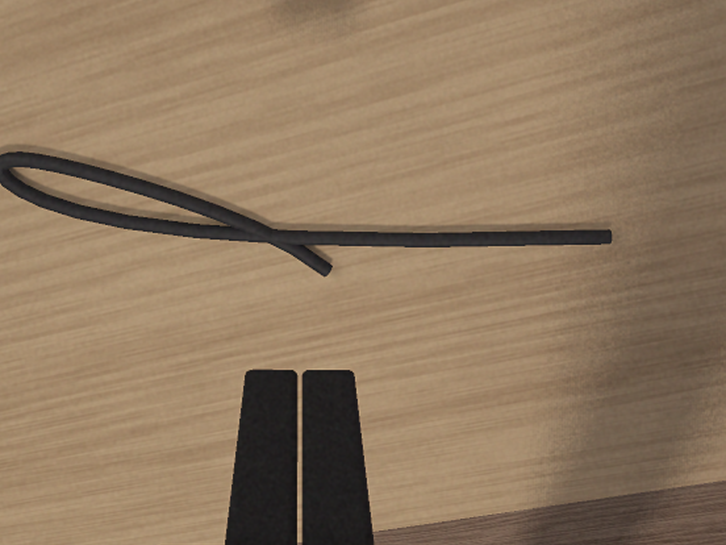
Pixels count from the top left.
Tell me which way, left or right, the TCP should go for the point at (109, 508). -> left
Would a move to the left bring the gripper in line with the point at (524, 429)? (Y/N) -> N
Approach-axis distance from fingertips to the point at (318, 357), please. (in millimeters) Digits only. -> 122
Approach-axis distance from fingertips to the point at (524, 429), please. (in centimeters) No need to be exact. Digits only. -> 12
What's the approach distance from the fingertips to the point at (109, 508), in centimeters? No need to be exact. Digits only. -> 13
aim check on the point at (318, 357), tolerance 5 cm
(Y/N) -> N
